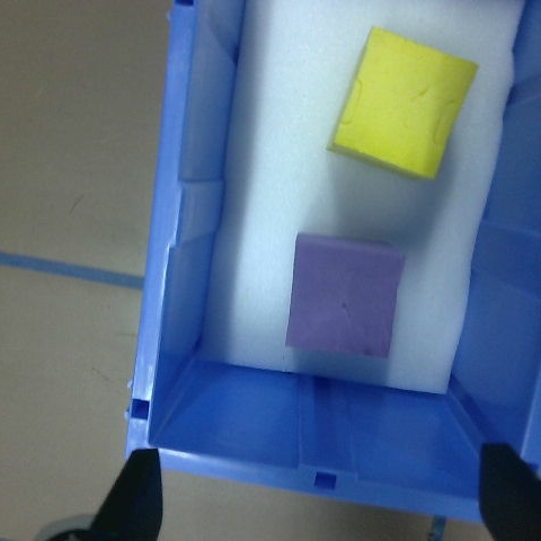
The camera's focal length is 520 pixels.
Operator: Any idea how wide the yellow block at (x=405, y=102) is, in centimetres? Leave out the unit.
Robot: 5.7
Operator: Work out how far the yellow block at (x=405, y=102) is from the camera's viewpoint. Give it in centimetres. Leave out the unit.
Robot: 27.3
Operator: With the gripper opened to 11 cm, will the purple block at (x=345, y=295) fit between the fingers?
Robot: yes
Operator: distance from the purple block at (x=345, y=295) to the yellow block at (x=405, y=102), in centimetres? Leave out the unit.
Robot: 10.7
